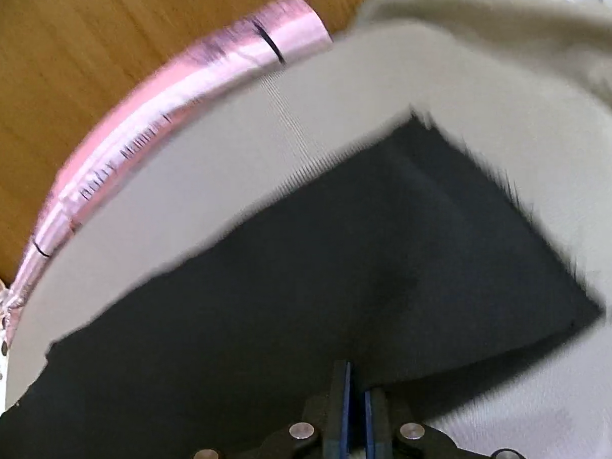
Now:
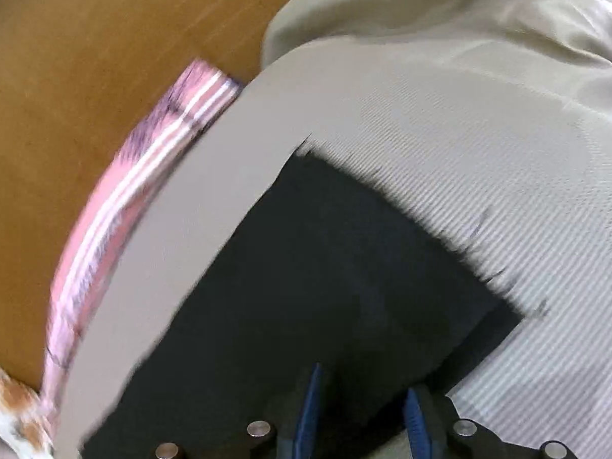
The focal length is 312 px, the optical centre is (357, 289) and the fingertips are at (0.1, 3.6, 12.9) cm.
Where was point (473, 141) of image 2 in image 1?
[571, 168]
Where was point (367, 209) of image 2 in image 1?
[471, 195]
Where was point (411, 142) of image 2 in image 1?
[518, 149]
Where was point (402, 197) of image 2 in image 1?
[512, 190]
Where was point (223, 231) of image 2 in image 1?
[291, 166]
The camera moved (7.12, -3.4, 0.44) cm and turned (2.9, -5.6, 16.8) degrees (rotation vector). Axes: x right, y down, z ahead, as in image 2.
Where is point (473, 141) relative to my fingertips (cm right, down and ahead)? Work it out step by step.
Match in image 1: (571, 168)
Lens distortion: too large to triangulate
Estimated depth: about 15.9 cm
Right of the camera: about 6.8 cm
Down from the camera: about -8.7 cm
Offset = (right, down, depth) - fingertips = (6.8, -8.7, 15.9) - (0.1, 3.6, 12.9) = (6.7, -12.3, 3.0) cm
Between the fingers? no
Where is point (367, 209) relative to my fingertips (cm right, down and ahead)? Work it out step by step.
Match in image 1: (471, 195)
Lens distortion: too large to triangulate
Estimated depth: about 17.5 cm
Right of the camera = (x - centre x) * depth / focal length = (367 - 357) * 17.5 / 312 = 0.6 cm
Down from the camera = (y - centre y) * depth / focal length = (209 - 289) * 17.5 / 312 = -4.5 cm
Offset = (right, down, depth) - fingertips = (0.6, -4.5, 17.5) - (0.1, 3.6, 12.9) = (0.5, -8.1, 4.6) cm
Between the fingers? no
